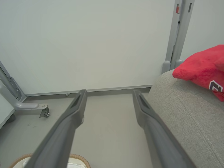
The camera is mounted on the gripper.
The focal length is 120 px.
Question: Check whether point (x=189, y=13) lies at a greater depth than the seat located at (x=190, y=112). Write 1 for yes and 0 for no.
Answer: 1

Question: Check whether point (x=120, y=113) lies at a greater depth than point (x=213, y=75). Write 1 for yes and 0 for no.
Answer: 1

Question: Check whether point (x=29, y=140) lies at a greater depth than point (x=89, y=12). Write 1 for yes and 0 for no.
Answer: 1

